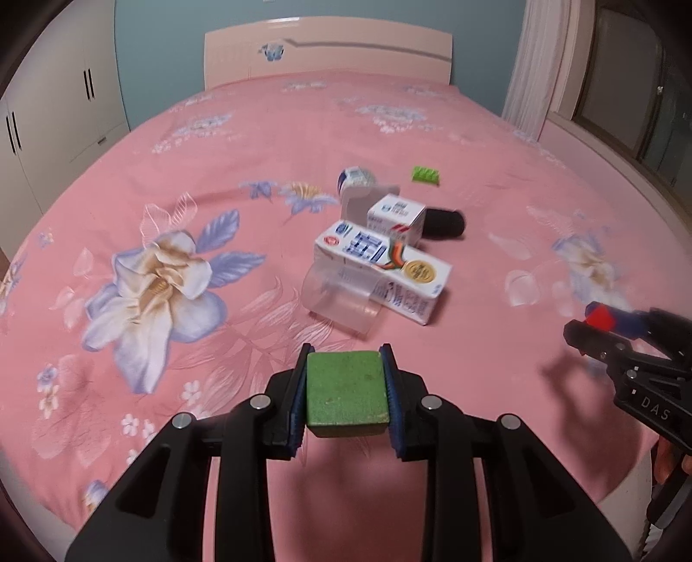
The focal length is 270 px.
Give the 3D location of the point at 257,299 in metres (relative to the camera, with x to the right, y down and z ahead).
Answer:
(-0.081, 0.010, 0.223)

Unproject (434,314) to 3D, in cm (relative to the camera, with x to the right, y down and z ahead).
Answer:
(7.7, 2.5, 23.1)

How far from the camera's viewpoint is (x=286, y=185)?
12.90 inches

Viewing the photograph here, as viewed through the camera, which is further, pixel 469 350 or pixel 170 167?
pixel 170 167

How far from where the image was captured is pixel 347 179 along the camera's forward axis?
0.283 meters

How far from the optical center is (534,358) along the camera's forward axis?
19.3 cm

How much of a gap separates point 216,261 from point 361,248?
0.150 m

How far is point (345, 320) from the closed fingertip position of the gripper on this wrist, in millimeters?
83

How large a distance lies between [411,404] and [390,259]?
16.4 centimetres

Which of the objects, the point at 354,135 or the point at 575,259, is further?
the point at 354,135

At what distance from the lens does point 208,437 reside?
0.061 metres

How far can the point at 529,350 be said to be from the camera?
20.0 cm

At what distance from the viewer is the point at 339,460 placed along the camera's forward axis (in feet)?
0.457

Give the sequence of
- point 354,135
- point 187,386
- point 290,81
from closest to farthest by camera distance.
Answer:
point 187,386 → point 354,135 → point 290,81

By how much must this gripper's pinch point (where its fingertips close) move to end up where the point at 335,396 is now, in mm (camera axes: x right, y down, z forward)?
(-5, 3, -44)

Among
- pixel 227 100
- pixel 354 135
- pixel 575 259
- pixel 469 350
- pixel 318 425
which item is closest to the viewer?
pixel 318 425

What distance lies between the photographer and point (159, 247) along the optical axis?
0.858 feet

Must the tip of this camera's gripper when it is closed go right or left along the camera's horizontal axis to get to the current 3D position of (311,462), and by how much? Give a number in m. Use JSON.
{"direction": "left", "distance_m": 0.023}

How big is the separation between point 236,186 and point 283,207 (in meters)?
0.087

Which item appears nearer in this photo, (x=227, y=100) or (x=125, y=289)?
(x=125, y=289)

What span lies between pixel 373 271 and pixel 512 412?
0.161 metres

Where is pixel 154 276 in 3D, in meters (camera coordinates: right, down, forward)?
(-0.216, -0.012, 0.237)

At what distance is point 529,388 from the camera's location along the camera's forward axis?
6.69 inches

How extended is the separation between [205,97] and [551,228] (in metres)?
1.665

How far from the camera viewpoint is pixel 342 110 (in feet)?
2.193

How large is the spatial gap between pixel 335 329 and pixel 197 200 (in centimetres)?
27.3

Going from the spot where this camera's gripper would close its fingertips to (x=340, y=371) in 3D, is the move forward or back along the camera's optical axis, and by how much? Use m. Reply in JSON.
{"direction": "back", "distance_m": 0.037}
